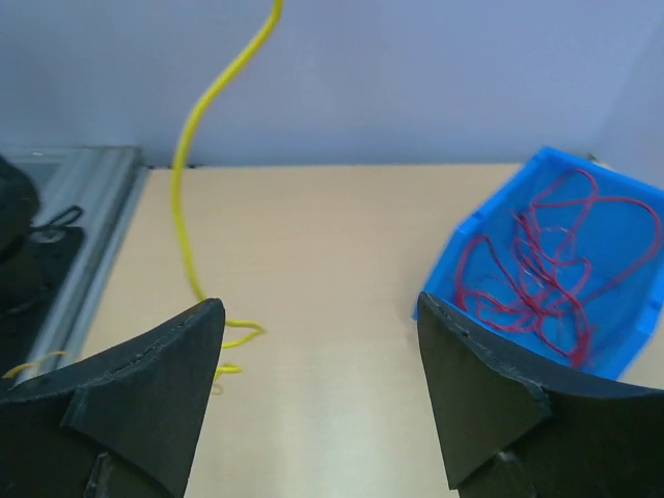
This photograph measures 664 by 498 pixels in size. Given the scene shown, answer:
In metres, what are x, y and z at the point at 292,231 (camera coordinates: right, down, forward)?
(-0.050, -0.024, 0.490)

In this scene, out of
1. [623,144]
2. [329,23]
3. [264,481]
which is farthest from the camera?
[623,144]

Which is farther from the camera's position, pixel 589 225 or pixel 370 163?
pixel 370 163

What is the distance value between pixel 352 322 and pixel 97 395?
33.5cm

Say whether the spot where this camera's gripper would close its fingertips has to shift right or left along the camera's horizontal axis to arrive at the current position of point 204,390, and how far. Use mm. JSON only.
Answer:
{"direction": "left", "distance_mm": 35}

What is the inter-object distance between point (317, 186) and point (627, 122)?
484mm

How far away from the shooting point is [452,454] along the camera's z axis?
0.109 meters

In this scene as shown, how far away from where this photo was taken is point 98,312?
1.284 feet

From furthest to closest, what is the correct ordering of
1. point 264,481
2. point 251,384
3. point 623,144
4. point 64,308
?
point 623,144 > point 64,308 > point 251,384 > point 264,481

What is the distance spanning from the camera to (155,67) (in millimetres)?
530

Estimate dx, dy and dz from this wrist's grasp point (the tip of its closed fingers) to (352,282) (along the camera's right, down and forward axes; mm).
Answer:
(24, 13, 287)

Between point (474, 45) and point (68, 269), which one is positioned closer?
point (68, 269)

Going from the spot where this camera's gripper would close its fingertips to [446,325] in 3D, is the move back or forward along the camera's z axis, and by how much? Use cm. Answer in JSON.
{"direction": "back", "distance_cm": 3.6}

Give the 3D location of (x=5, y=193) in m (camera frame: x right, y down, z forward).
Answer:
(-0.256, -0.046, 0.316)

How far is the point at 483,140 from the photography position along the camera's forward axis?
0.659 meters

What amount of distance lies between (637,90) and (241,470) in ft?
2.354

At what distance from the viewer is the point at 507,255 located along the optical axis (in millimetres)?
456

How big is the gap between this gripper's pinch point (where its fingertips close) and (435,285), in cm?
21.6

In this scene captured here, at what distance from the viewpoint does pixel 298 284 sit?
429 mm

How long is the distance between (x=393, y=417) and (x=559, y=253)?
0.923 feet

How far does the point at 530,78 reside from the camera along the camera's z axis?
59.4cm

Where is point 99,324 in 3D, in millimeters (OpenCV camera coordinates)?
(-220, 68, 381)

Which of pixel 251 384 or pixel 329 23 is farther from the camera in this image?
pixel 329 23

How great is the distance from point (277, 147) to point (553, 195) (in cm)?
38.6

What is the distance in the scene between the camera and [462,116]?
0.625 m

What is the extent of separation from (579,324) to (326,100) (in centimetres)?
42.5

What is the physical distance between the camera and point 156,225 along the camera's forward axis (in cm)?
48.5
